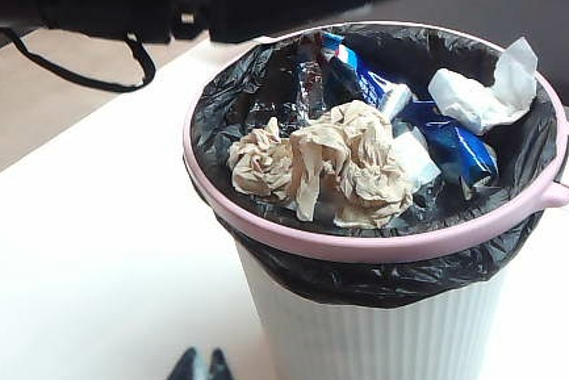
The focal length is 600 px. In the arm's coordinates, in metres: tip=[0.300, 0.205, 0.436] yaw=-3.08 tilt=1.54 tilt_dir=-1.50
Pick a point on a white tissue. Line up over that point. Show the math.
White tissue: pixel (478, 95)
Going straight down, the gripper lands: below the picture
Gap right in the picture ≈ 0.126 m
Gap up in the picture ≈ 0.287 m
Picture right, in the arm's axes = (cos(yaw), sin(yaw)) = (cos(-3.08), sin(-3.08)) = (-0.998, -0.062)
Picture up, in the arm's axes = (-sin(yaw), cos(yaw)) = (0.062, -0.998)
Move = gap right * picture right + gap up * picture up = 0.126 * (-0.998, -0.062) + 0.287 * (0.062, -0.998) = (-0.108, -0.294) m
New position = tip + move = (0.300, 0.205) + (-0.108, -0.294) = (0.192, -0.089) m
Distance to move = sqrt((-0.108)^2 + (-0.294)^2) = 0.313 m
Lined up before moving (within 0.02 m)? 0.313 >= 0.02, so no
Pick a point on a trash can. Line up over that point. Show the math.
Trash can: pixel (393, 347)
Going straight down, the gripper lands: below the picture
Gap right in the picture ≈ 0.048 m
Gap up in the picture ≈ 0.186 m
Picture right, in the arm's axes = (cos(yaw), sin(yaw)) = (cos(-3.08), sin(-3.08)) = (-0.998, -0.062)
Picture up, in the arm's axes = (-sin(yaw), cos(yaw)) = (0.062, -0.998)
Move = gap right * picture right + gap up * picture up = 0.048 * (-0.998, -0.062) + 0.186 * (0.062, -0.998) = (-0.036, -0.189) m
New position = tip + move = (0.300, 0.205) + (-0.036, -0.189) = (0.264, 0.016) m
Distance to move = sqrt((-0.036)^2 + (-0.189)^2) = 0.192 m
Lined up before moving (within 0.02 m)? 0.192 >= 0.02, so no
